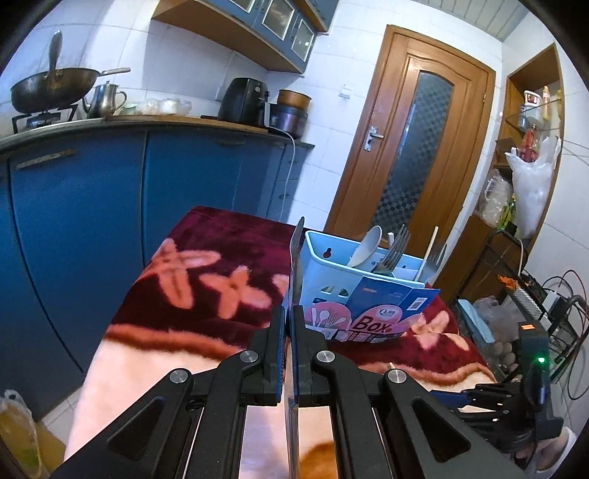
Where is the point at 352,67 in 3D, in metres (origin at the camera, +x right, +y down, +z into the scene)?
(0.438, -1.280, 1.151)

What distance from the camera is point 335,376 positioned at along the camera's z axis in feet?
0.219

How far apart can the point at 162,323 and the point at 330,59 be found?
179.6 centimetres

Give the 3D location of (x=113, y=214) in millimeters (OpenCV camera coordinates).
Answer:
(-458, -98, 456)

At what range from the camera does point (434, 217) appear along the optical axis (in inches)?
51.93

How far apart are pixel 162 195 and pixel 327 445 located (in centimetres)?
70.0

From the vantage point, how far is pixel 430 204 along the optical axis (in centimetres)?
130.5

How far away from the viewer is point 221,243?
39.1 centimetres

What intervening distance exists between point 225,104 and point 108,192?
888 millimetres

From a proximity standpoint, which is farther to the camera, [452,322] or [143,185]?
[143,185]

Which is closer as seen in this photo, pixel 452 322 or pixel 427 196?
pixel 452 322

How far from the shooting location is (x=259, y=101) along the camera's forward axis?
39.80 inches

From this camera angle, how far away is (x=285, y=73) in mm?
1329

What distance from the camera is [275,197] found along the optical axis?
1.376m

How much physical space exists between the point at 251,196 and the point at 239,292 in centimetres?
88.5

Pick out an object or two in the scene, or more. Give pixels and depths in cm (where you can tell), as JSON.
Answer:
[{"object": "wooden door", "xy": [412, 140], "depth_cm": 121.0}, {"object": "light blue utensil box", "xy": [317, 258], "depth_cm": 21.2}, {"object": "metal utensil", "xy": [295, 265]}]

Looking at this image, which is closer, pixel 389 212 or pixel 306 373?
pixel 306 373

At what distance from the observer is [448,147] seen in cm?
111.2
